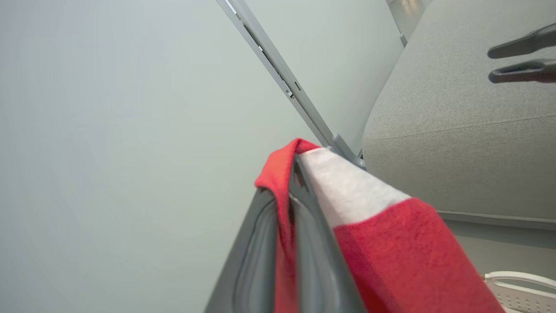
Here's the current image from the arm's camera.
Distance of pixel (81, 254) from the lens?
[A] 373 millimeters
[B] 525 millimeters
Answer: [A] 373 millimeters
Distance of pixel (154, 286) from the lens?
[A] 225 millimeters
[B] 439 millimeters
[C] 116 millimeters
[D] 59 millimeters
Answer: [B] 439 millimeters
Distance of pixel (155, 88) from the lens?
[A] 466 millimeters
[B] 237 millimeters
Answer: [A] 466 millimeters
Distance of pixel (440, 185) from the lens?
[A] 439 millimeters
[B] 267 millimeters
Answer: [A] 439 millimeters
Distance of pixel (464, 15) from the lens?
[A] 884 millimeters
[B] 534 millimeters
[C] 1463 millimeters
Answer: [B] 534 millimeters
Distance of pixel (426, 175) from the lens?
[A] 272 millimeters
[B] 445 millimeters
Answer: [B] 445 millimeters
